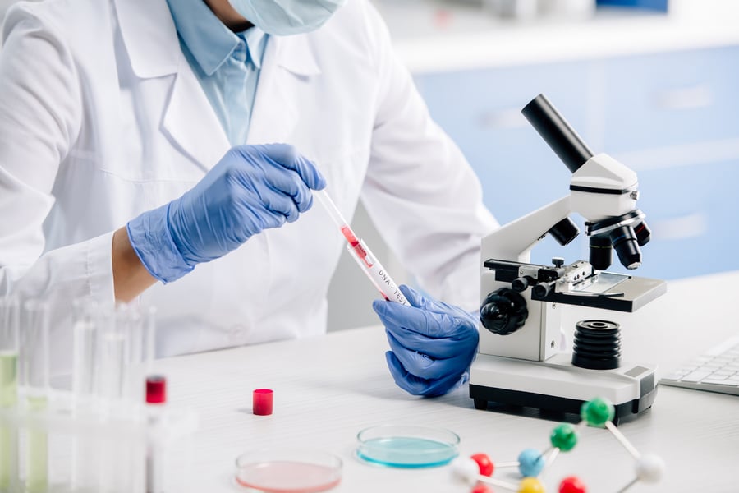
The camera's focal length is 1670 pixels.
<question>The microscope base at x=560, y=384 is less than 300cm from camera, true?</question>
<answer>yes</answer>
